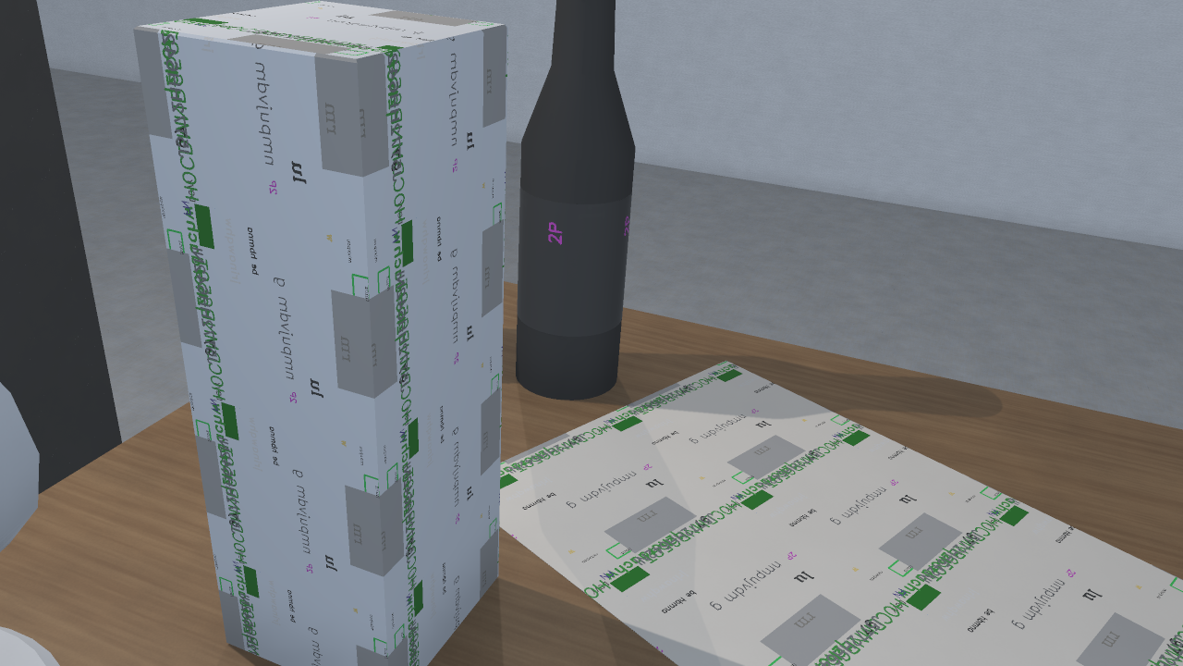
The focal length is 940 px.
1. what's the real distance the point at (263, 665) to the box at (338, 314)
157 millimeters
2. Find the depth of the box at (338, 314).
263 millimeters
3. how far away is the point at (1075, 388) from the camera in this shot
1888 millimeters
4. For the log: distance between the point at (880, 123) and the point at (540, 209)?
2605 millimeters
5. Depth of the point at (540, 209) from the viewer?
482 millimeters
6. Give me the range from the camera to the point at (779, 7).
2827 millimeters
